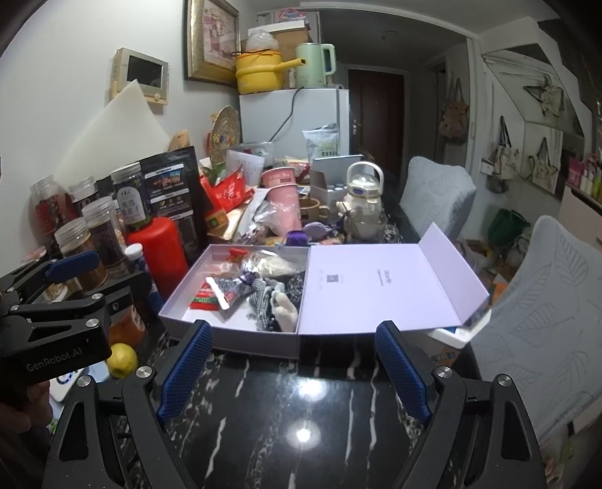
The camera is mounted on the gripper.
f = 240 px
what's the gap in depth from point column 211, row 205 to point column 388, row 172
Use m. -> Around 3.20 m.
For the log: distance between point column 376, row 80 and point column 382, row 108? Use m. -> Around 0.51 m.
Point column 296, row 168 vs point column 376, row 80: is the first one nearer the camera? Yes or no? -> Yes.
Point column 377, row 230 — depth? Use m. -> Around 0.46 m.
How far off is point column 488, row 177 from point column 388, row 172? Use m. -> Around 2.32 m.
